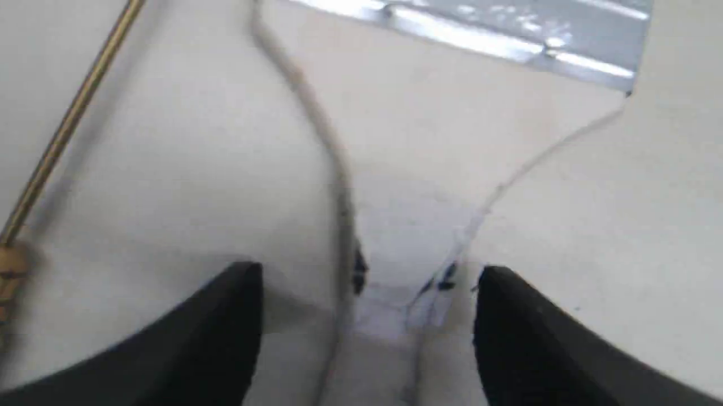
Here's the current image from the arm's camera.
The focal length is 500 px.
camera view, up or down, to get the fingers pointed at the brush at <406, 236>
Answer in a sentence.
To point straight at the brush at <406, 236>, the robot's hand shifts in its camera picture up.

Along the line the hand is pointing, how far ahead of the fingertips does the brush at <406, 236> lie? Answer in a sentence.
The gripper's remaining advance to be level with the brush at <406, 236> is 0.011 m.

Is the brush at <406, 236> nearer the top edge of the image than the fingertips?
Yes.

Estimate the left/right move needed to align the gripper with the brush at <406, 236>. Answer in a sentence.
Relative to the jaws, the side-to-side position of the brush at <406, 236> is 0.009 m right.

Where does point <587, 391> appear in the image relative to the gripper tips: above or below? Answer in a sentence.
Point <587, 391> appears below the gripper tips in the image.

